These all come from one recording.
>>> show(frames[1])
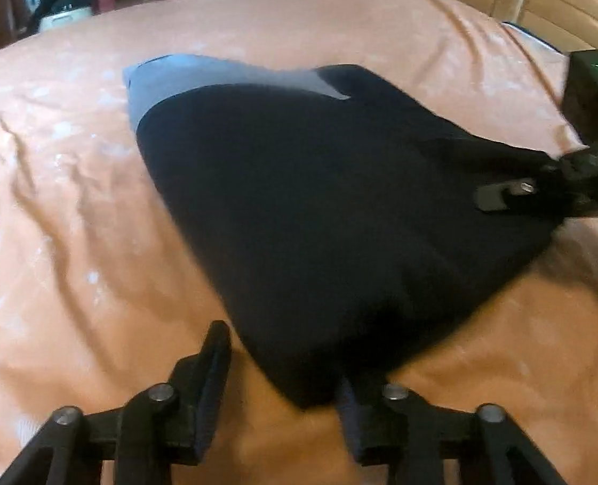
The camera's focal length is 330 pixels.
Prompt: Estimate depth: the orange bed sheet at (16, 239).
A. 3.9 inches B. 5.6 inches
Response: B.

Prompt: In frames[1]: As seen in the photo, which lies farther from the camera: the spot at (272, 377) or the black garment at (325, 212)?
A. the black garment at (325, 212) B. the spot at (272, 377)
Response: A.

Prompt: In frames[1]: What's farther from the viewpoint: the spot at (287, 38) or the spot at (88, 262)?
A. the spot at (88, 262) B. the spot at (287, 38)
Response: B.

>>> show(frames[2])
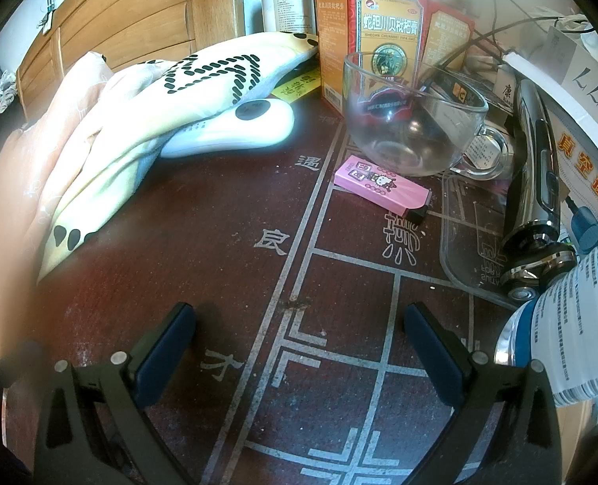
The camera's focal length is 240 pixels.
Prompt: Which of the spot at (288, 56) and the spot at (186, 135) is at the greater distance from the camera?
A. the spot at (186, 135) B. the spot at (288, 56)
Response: B.

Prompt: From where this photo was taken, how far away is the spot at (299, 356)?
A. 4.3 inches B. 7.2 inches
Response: A.

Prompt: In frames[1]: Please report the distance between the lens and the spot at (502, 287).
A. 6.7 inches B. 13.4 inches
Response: A.

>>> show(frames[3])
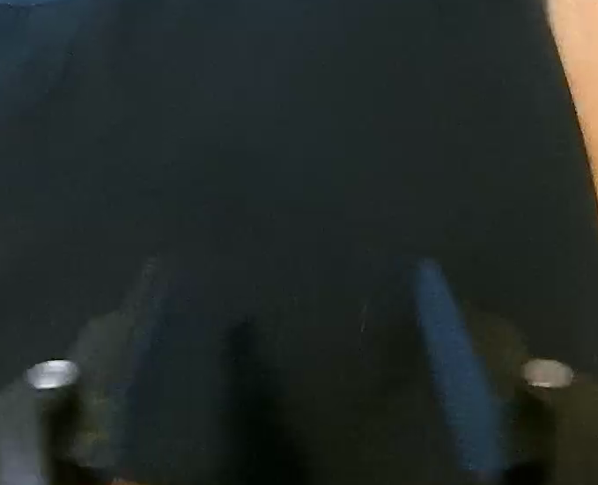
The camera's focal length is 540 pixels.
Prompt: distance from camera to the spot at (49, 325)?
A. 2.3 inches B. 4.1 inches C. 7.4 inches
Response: C.

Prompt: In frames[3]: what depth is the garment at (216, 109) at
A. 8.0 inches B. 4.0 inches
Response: A.

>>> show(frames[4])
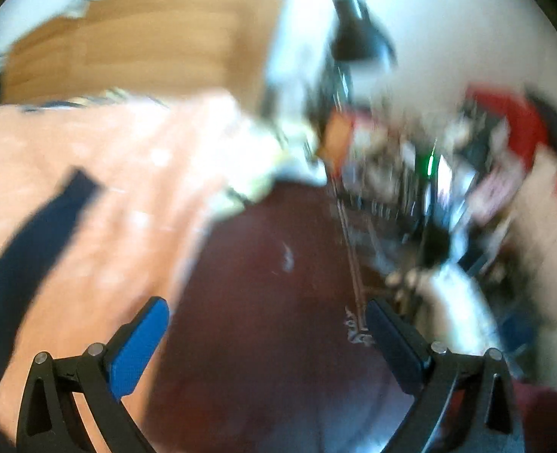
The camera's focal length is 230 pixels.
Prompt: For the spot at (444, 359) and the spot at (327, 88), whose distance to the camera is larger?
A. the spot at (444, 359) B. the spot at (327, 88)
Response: B.

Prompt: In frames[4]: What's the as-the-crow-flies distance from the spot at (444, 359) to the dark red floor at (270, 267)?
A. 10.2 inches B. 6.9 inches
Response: A.

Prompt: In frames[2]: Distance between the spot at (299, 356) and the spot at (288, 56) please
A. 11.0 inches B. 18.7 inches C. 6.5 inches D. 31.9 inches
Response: A.

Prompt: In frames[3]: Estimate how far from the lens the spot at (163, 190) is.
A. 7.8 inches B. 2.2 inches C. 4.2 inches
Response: A.

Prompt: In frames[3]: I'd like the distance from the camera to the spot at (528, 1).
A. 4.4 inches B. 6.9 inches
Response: B.

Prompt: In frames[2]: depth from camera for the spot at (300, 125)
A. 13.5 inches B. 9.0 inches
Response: B.

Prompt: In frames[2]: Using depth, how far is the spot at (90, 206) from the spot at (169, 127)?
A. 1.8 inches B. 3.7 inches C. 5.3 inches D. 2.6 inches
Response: B.

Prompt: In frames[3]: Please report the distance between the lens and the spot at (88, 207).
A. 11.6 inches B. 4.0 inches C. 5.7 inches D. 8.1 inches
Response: D.

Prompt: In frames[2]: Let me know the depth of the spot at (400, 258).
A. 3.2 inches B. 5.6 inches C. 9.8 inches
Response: B.

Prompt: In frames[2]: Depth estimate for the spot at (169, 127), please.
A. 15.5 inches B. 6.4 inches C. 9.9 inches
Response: B.

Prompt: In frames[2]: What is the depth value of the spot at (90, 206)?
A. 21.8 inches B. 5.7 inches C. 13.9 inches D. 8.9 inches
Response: B.

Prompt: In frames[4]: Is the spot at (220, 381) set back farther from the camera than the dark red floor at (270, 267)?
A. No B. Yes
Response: A.

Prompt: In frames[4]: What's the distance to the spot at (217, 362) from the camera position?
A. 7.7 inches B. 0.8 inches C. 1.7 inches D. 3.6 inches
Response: A.

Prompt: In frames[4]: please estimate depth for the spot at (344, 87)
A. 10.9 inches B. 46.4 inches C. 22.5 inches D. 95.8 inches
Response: C.

